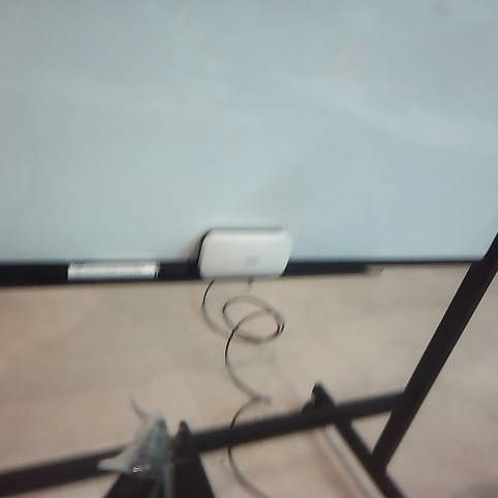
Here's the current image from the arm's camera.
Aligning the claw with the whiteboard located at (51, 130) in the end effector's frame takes 157 mm left and 43 mm down.
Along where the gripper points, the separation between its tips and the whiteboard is 400 mm.
